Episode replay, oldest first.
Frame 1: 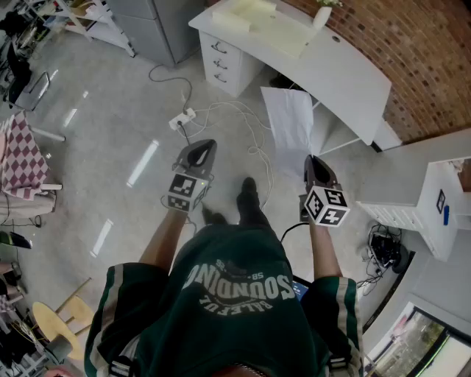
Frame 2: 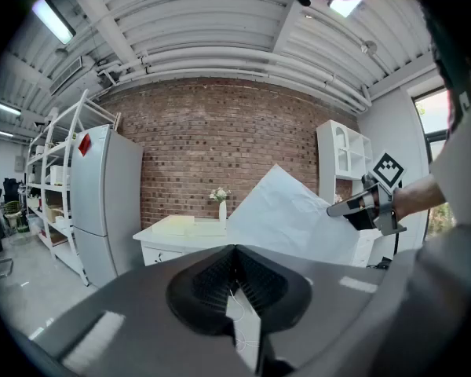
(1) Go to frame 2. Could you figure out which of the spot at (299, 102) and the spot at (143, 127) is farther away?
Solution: the spot at (299, 102)
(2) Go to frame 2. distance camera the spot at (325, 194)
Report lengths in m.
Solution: 1.23 meters
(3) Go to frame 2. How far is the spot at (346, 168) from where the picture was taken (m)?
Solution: 1.17 meters
